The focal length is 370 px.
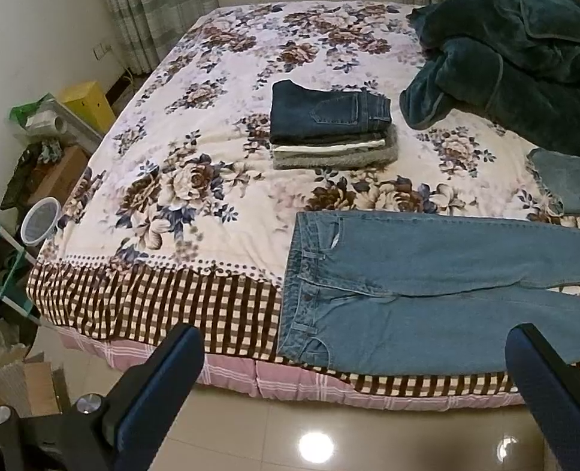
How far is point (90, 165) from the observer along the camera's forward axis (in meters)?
1.205

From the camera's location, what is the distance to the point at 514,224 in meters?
0.822

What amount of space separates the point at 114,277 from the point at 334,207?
0.615 metres

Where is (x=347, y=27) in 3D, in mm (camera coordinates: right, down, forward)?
(220, -906, 1424)

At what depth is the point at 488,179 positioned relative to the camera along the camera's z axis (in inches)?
36.05

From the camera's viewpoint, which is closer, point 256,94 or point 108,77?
point 256,94

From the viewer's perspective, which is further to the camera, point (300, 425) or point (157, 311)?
point (300, 425)

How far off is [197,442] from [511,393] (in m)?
0.966

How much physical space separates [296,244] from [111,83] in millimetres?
2109

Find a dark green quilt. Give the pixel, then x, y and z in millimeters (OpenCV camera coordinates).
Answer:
(524, 69), at (706, -516, 893)

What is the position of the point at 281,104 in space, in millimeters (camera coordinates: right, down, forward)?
(-28, -343, 942)

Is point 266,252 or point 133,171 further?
point 133,171

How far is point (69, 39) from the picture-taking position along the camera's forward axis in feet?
5.585

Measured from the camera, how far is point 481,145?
982 mm

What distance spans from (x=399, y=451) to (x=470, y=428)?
0.791 feet

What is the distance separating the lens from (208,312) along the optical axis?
2.701 feet

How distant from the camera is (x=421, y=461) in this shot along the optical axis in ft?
3.104

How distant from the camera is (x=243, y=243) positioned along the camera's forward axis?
91.0cm
